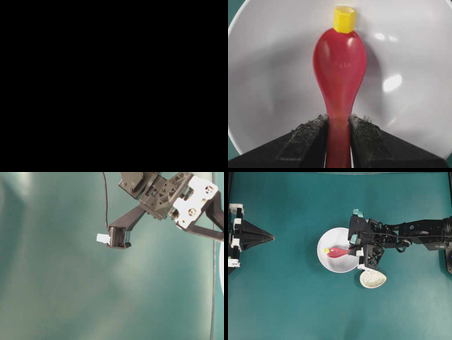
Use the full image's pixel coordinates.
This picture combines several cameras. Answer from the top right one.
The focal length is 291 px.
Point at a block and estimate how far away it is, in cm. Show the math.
Pixel: (344, 19)
Endpoints: (334, 18), (355, 21)
Apparent size = sqrt((355 - 334)**2 + (21 - 18)**2) = 21 px
Actual size ~ 1.4 cm
Distance = focal length * actual size / apparent size = 291 * 1.4 / 21 = 19.4 cm
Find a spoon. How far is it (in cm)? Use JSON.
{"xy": [339, 67], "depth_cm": 18.3}
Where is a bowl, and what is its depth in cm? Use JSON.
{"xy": [269, 67], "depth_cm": 20.4}
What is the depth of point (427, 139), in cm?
18.0
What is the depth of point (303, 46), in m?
0.21
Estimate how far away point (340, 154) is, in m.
0.15
